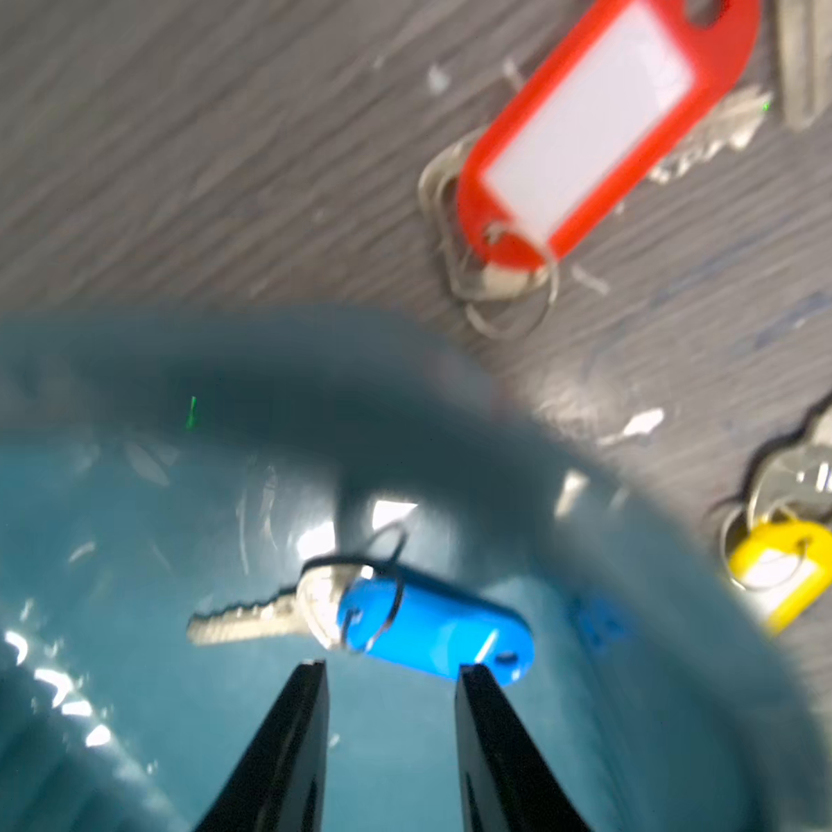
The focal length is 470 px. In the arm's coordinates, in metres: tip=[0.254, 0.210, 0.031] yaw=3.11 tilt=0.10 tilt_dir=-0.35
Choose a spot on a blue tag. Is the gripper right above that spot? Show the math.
Blue tag: at (449, 631)
Where the gripper would land: (414, 621)
Offset right in the image ≈ 0.008 m
Offset up in the image ≈ -0.003 m
Image right, in the arm's axes = (cos(yaw), sin(yaw)) = (cos(3.11), sin(3.11)) = (-1.000, 0.032)
Image up, in the arm's axes = (-sin(yaw), cos(yaw)) = (-0.032, -1.000)
Move = offset right · image right + offset up · image up = 0.008 · (-1.000, 0.032) + (-0.003) · (-0.032, -1.000) = (-0.008, 0.003) m
Target = tip + move = (0.254, 0.210) + (-0.008, 0.003) = (0.246, 0.213) m
Length of the move = √((-0.008)² + 0.003²) = 0.009 m
Lined up (within 0.02 m)? 0.009 < 0.02, so yes
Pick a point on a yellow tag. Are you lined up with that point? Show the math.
Yellow tag: at (787, 561)
Where the gripper would land: (414, 621)
Offset right in the image ≈ 0.076 m
Offset up in the image ≈ 0.021 m
Image right, in the arm's axes = (cos(yaw), sin(yaw)) = (cos(3.11), sin(3.11)) = (-1.000, 0.032)
Image up, in the arm's axes = (-sin(yaw), cos(yaw)) = (-0.032, -1.000)
Move = offset right · image right + offset up · image up = 0.076 · (-1.000, 0.032) + 0.021 · (-0.032, -1.000) = (-0.077, -0.019) m
Target = tip + move = (0.254, 0.210) + (-0.077, -0.019) = (0.177, 0.191) m
Length of the move = √((-0.077)² + (-0.019)²) = 0.079 m
Lined up (within 0.02 m)? 0.079 ≥ 0.02, so no
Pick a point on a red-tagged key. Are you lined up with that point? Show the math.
Red-tagged key: at (639, 73)
Where the gripper would land: (414, 621)
Offset right in the image ≈ 0.030 m
Offset up in the image ≈ 0.100 m
Image right, in the arm's axes = (cos(yaw), sin(yaw)) = (cos(3.11), sin(3.11)) = (-1.000, 0.032)
Image up, in the arm's axes = (-sin(yaw), cos(yaw)) = (-0.032, -1.000)
Move = offset right · image right + offset up · image up = 0.030 · (-1.000, 0.032) + 0.100 · (-0.032, -1.000) = (-0.033, -0.099) m
Target = tip + move = (0.254, 0.210) + (-0.033, -0.099) = (0.221, 0.111) m
Length of the move = √((-0.033)² + (-0.099)²) = 0.104 m
Lined up (within 0.02 m)? 0.104 ≥ 0.02, so no
